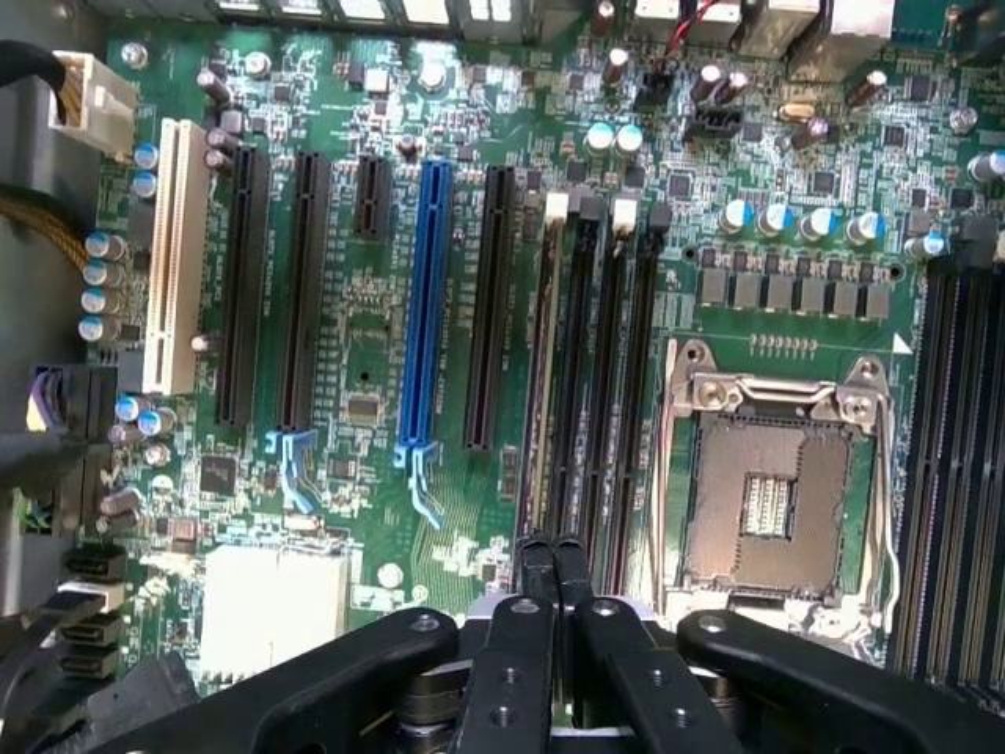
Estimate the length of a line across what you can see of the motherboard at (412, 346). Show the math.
Physical size: about 27.6 cm
Edge pixels: (91, 357), (922, 330)
Size in the image = sqrt((922 - 91)^2 + (357 - 330)^2) = 831 px
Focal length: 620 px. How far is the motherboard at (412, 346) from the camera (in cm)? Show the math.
Depth = focal length * physical size / size in the image = 620 * 27.6 / 831 = 20.6 cm
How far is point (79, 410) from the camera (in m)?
0.193
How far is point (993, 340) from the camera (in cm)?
19.6
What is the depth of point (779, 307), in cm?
19.5
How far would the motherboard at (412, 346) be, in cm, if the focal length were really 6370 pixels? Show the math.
Depth = focal length * physical size / size in the image = 6370 * 27.6 / 831 = 211.6 cm
